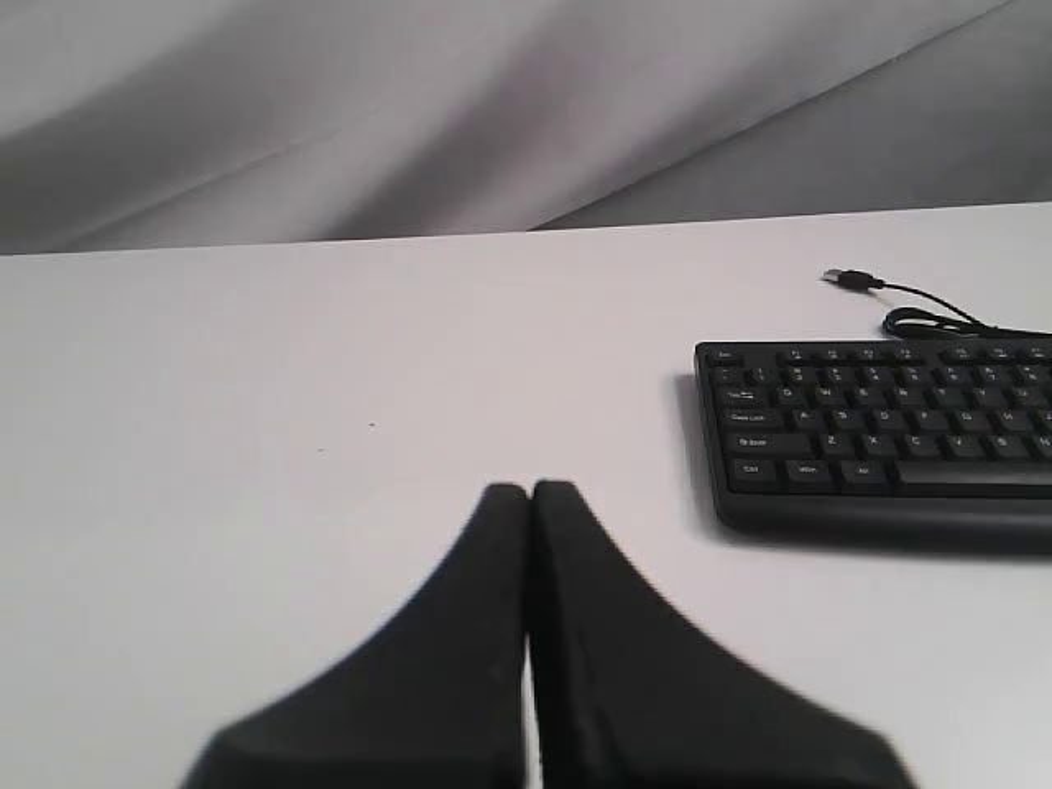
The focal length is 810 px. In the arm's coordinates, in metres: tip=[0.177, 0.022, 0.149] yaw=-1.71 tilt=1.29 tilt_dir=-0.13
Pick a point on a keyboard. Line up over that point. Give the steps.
Keyboard: at (880, 434)
Spot straight below the gripper: below the picture
Error right in the picture ≈ 0.156 m
Error up in the picture ≈ 0.205 m
Picture right, in the arm's axes = (cos(yaw), sin(yaw)) = (cos(-1.71), sin(-1.71)) = (-0.139, -0.990)
Picture up, in the arm's axes = (-sin(yaw), cos(yaw)) = (0.990, -0.139)
Move = error right × picture right + error up × picture up = 0.156 × (-0.139, -0.990) + 0.205 × (0.990, -0.139) = (0.181, -0.183) m
New position = tip + move = (0.177, 0.022) + (0.181, -0.183) = (0.358, -0.161) m
Distance to move = √(0.181² + (-0.183)²) = 0.257 m
Lined up before moving (within 0.02 m)? 0.257 ≥ 0.02, so no
